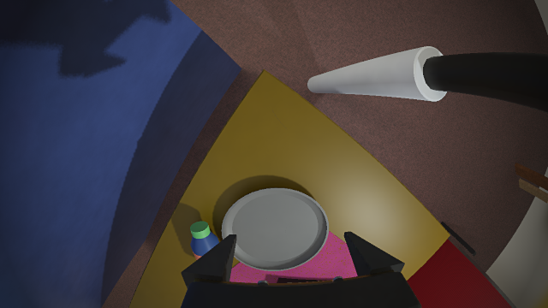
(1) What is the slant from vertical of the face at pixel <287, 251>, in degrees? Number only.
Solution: 90
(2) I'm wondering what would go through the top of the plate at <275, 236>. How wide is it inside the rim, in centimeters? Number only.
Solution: 16.7
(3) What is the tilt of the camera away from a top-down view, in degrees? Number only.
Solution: 17
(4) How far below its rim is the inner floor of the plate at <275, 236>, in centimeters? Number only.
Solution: 1.1
